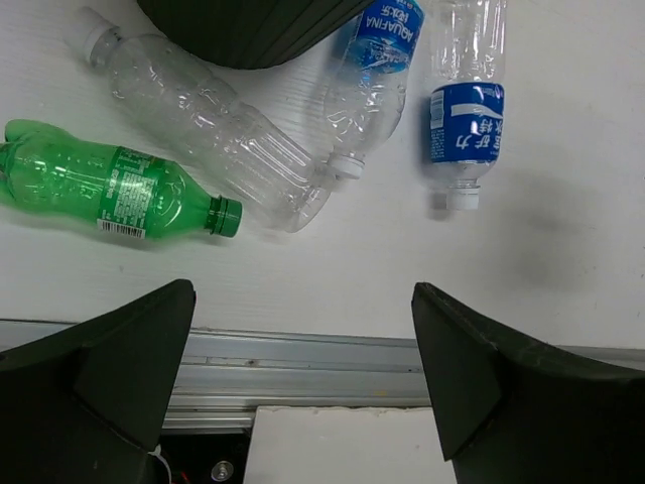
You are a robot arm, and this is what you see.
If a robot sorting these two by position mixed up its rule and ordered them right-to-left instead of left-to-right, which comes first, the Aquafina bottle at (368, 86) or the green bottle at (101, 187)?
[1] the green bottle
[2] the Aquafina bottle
2

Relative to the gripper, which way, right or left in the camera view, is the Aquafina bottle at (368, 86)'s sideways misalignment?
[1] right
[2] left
1

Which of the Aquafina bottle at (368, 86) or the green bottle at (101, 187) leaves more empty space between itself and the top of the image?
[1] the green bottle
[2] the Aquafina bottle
1

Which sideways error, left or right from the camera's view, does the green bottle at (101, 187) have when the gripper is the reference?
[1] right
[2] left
2

